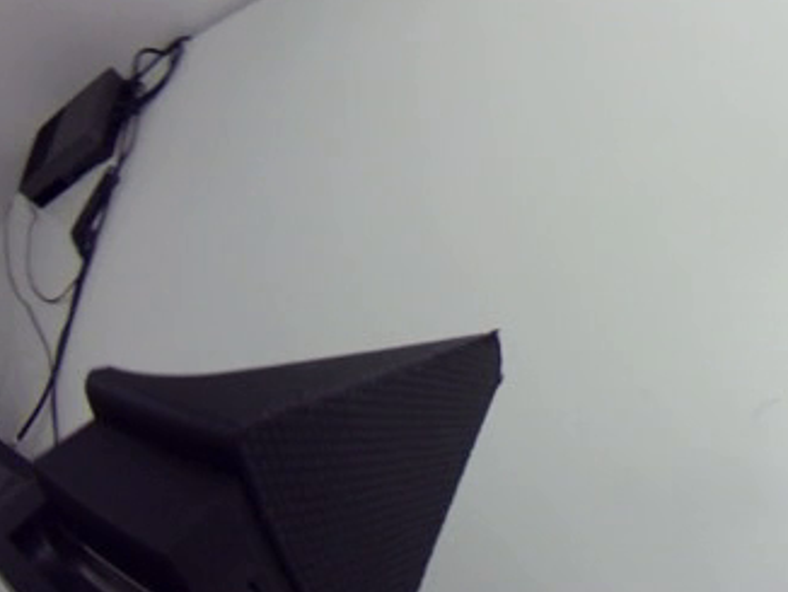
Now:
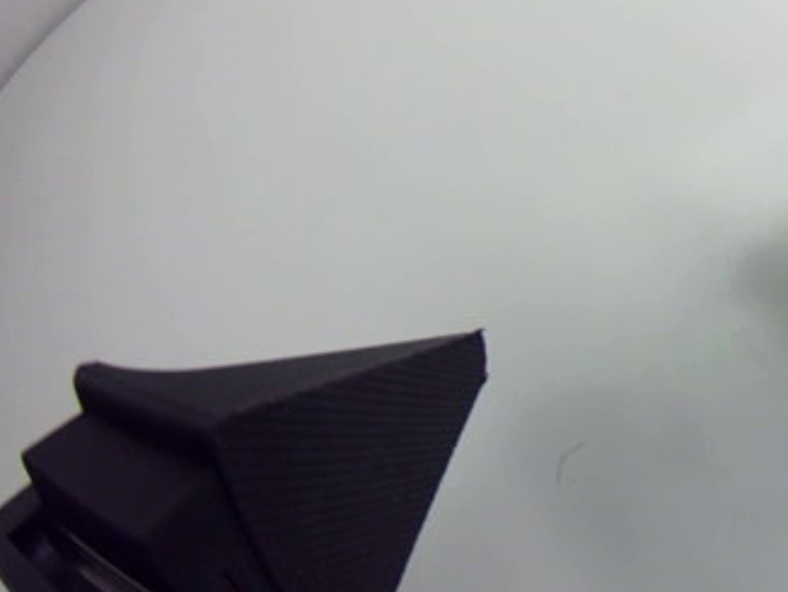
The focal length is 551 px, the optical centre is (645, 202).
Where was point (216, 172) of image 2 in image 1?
[488, 138]
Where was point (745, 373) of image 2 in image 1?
out of view
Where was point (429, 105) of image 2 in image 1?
[692, 124]
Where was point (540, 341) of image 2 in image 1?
[759, 316]
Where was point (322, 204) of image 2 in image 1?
[592, 181]
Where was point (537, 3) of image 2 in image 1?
[782, 63]
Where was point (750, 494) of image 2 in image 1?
out of view
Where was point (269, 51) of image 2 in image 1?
[546, 52]
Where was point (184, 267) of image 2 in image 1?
[445, 206]
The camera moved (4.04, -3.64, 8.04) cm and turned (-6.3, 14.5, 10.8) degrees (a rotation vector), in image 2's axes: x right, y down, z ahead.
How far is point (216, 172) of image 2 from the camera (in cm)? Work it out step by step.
Match in image 1: (488, 138)
Lens distortion: too large to triangulate
Estimated depth ≈ 24.9 cm
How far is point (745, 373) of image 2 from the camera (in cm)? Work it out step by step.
Match in image 1: out of view, so can't triangulate
Estimated depth ≈ 23.4 cm
